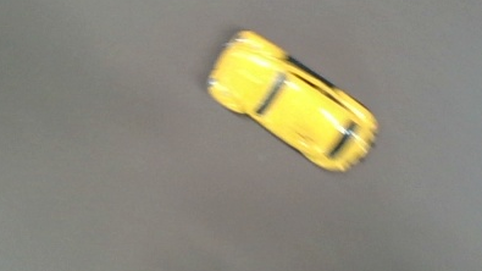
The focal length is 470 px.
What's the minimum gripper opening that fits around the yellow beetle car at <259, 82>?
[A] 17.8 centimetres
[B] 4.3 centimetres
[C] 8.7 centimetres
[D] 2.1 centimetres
B
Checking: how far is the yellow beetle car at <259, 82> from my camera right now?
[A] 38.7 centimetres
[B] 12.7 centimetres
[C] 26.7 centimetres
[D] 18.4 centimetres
C
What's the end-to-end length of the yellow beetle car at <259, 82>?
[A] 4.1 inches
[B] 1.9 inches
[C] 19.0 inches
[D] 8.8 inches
A
